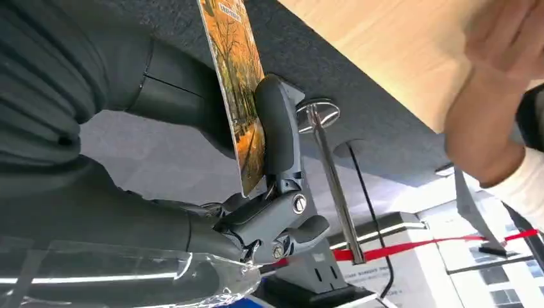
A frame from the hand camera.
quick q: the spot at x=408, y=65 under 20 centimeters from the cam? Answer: no
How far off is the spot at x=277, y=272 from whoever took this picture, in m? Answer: Roughly 1.062 meters.
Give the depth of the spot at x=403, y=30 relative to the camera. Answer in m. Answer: 0.294 meters from the camera.
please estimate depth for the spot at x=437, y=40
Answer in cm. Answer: It's 31.7 centimeters away.
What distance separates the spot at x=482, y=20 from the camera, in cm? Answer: It's 29.5 centimeters away.
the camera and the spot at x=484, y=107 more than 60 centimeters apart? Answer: no
